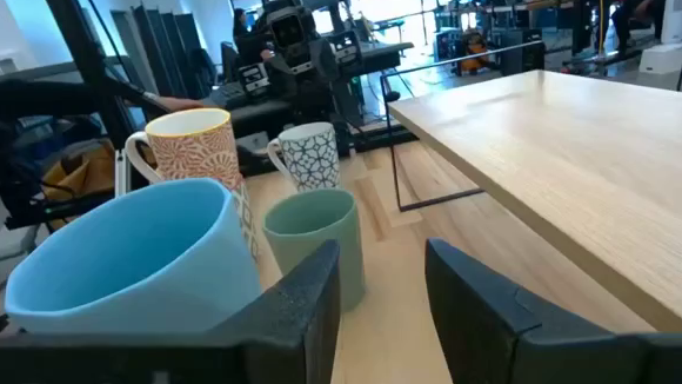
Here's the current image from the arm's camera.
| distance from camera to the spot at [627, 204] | 17.4 cm |
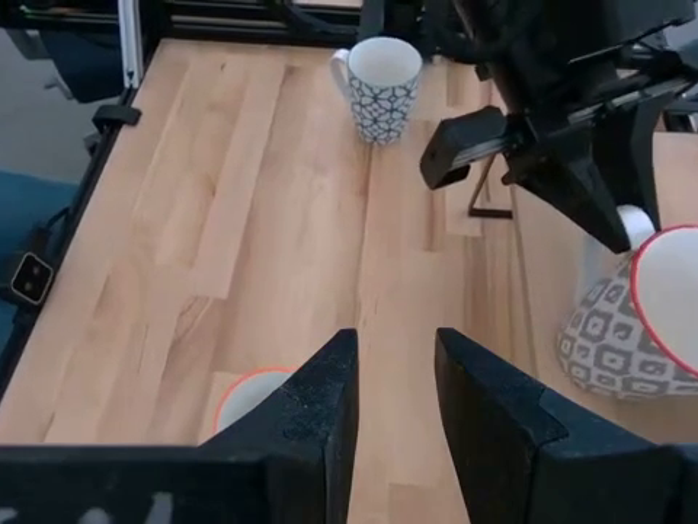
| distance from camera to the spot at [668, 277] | 23.6 cm |
